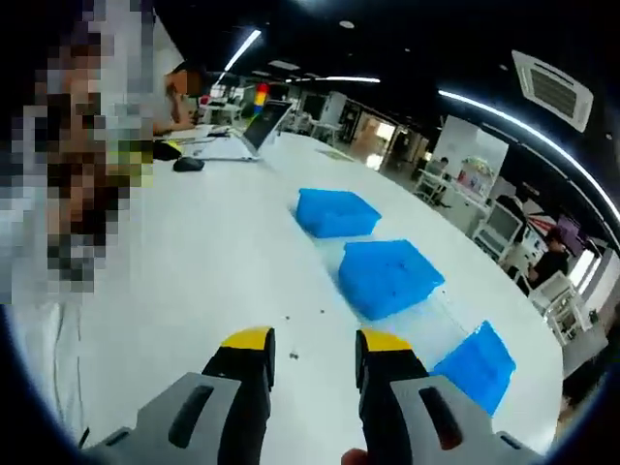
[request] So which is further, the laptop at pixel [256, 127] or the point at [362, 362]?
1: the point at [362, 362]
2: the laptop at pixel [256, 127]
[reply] 2
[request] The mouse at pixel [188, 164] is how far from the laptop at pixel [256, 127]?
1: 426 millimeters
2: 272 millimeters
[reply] 1
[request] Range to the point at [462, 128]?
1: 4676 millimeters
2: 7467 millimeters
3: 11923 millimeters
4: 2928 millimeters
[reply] 4
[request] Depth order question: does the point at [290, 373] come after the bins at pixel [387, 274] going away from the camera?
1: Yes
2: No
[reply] 2
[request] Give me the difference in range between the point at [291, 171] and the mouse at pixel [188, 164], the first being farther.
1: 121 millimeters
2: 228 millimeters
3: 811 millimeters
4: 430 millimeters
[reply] 2
